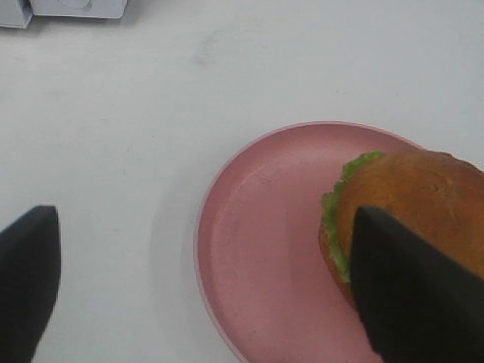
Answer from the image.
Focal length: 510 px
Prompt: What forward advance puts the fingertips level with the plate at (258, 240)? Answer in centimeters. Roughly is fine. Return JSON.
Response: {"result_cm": 21}

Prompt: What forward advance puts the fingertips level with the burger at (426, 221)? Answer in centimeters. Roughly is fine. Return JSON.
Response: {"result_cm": 13}

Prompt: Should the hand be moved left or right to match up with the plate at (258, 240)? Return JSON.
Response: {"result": "right"}

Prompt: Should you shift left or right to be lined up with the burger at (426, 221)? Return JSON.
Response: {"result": "right"}

